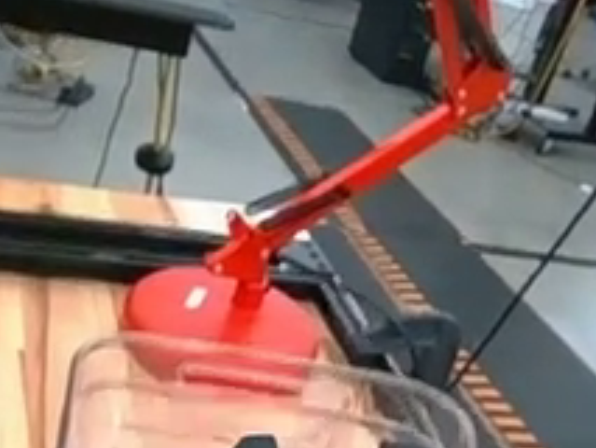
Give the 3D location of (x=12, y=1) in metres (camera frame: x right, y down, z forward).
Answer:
(-0.294, -0.227, 0.940)

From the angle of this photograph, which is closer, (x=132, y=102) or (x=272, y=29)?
(x=132, y=102)

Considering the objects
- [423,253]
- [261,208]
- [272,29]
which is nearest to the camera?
[261,208]

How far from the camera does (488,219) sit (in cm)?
359.1

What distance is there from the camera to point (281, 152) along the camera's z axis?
3.54m

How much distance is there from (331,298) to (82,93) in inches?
114.89

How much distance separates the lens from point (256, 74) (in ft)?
14.56

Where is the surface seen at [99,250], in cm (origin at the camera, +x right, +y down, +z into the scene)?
(-15.9, 2.2, 71.9)

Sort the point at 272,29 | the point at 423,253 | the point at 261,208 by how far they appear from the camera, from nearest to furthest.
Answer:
the point at 261,208 → the point at 423,253 → the point at 272,29

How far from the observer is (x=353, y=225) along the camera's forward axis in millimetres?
3165

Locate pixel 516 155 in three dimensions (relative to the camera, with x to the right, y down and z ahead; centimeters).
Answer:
(106.2, -32.5, 455.4)

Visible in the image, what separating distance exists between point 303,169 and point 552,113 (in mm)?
1831

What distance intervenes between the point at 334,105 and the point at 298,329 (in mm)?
3697

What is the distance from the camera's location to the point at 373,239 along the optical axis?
121.38 inches

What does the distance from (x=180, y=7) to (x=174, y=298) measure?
46.6cm

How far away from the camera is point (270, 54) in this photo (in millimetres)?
4878

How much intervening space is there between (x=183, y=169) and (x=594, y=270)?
1.55 m

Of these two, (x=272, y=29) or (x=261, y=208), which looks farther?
(x=272, y=29)

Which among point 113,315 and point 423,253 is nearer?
point 113,315

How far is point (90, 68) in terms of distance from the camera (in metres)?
3.70

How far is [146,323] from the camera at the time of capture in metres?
0.62

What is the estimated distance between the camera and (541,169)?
14.504ft

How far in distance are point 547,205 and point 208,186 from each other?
5.354 feet
